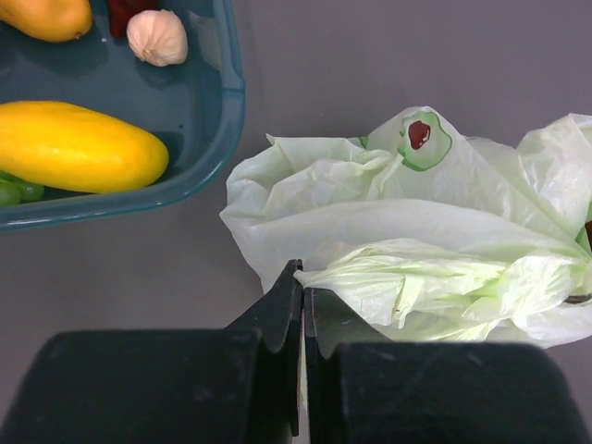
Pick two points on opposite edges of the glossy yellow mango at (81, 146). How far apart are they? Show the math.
Physical size ~ 5.9 cm
Opposite edges: (73, 190), (89, 109)
Apparent size = sqrt((89 - 73)**2 + (190 - 109)**2) = 83 px
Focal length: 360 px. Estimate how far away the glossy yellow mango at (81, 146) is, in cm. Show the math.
Distance = focal length * physical size / apparent size = 360 * 5.9 / 83 = 25.6 cm
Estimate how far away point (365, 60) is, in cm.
38.1
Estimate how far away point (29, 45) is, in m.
0.29
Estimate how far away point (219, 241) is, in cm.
32.3
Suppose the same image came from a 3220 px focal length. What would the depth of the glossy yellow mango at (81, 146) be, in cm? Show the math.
Distance = focal length * physical size / apparent size = 3220 * 5.9 / 83 = 228.9 cm
